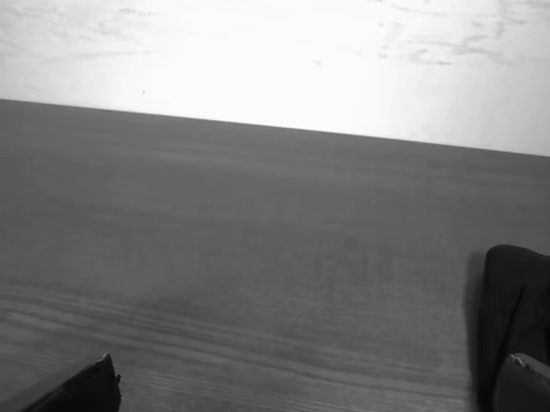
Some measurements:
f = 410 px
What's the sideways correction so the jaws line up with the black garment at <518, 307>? right by 0.16 meters
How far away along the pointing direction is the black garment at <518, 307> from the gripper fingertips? approximately 0.19 meters
